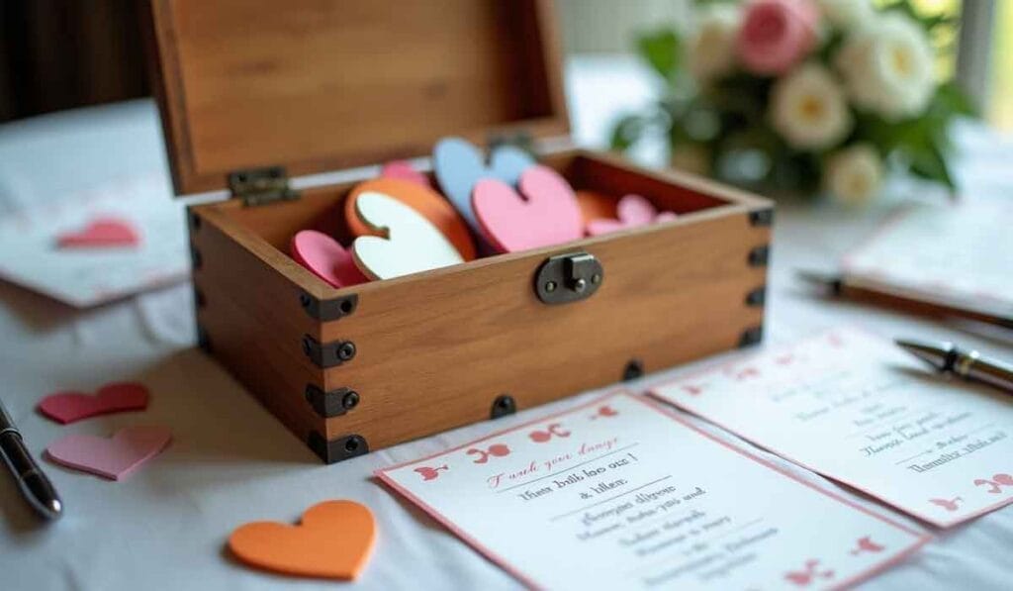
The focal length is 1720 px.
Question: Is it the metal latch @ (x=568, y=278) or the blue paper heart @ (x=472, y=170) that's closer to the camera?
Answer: The metal latch

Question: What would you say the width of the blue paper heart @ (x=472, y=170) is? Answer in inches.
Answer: 1.9 inches

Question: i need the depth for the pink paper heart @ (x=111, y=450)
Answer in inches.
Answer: 27.1 inches

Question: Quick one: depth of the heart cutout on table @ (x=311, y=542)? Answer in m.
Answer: 0.627 metres

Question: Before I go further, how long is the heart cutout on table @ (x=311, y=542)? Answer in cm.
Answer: 5.3 centimetres

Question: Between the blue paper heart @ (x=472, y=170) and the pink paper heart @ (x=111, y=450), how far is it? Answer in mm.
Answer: 238 millimetres

